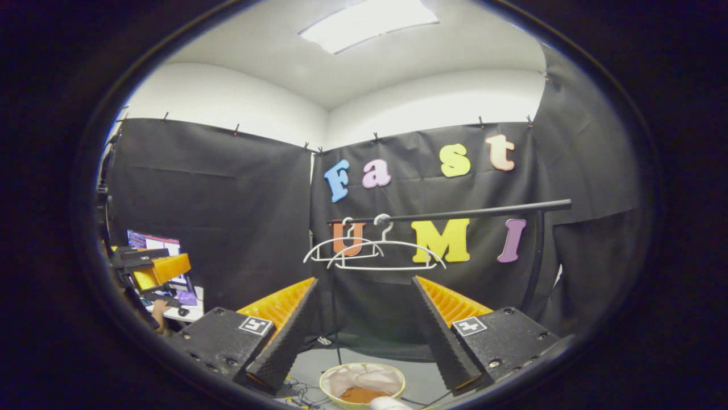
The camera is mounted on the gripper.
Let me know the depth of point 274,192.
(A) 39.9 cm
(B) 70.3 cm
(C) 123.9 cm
(C) 123.9 cm
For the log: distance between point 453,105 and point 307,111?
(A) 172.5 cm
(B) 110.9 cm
(A) 172.5 cm
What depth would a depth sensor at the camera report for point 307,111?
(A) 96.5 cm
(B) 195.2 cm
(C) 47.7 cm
(B) 195.2 cm
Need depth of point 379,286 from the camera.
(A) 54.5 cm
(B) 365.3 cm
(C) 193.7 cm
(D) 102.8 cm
(D) 102.8 cm
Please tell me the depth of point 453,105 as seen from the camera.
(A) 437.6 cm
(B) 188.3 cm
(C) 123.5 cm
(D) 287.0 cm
(C) 123.5 cm
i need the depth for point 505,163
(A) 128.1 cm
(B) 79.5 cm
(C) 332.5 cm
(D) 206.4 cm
(B) 79.5 cm
